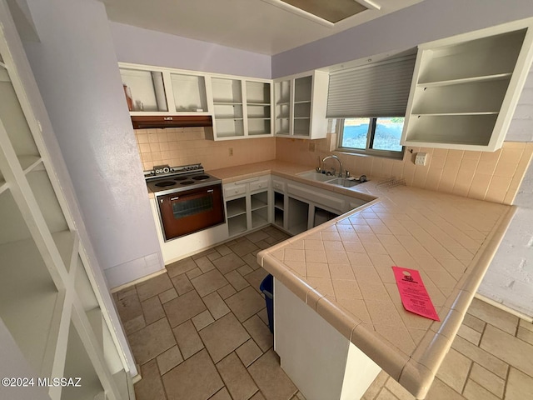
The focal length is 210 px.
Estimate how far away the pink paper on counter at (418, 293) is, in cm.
85.6
